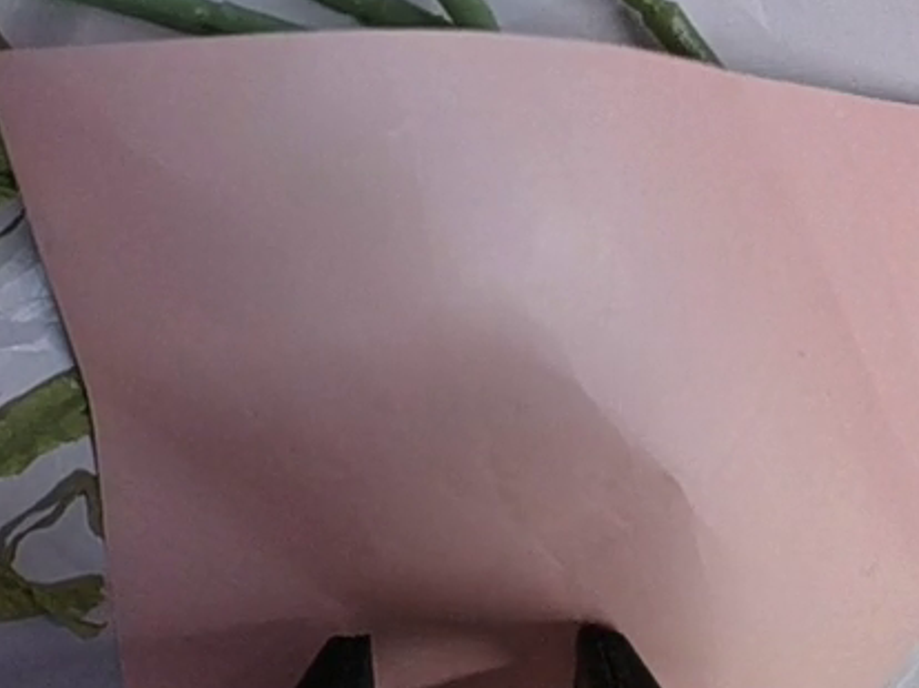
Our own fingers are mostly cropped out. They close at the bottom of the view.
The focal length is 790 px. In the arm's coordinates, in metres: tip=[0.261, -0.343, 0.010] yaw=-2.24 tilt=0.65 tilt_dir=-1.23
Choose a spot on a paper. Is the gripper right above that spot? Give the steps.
Paper: pixel (485, 342)
Spot straight below the gripper: (469, 663)
Offset right in the picture ≈ 0.003 m
Offset up in the picture ≈ 0.043 m
Picture right, in the arm's axes = (cos(yaw), sin(yaw)) = (cos(-2.24), sin(-2.24)) = (-0.620, -0.784)
Picture up, in the arm's axes = (-sin(yaw), cos(yaw)) = (0.784, -0.620)
Move = offset right × picture right + offset up × picture up = 0.003 × (-0.620, -0.784) + 0.043 × (0.784, -0.620) = (0.032, -0.029) m
New position = tip + move = (0.261, -0.343) + (0.032, -0.029) = (0.293, -0.372) m
Length of the move = √(0.032² + (-0.029)²) = 0.043 m
Lined up (within 0.02 m)? 0.043 ≥ 0.02, so no
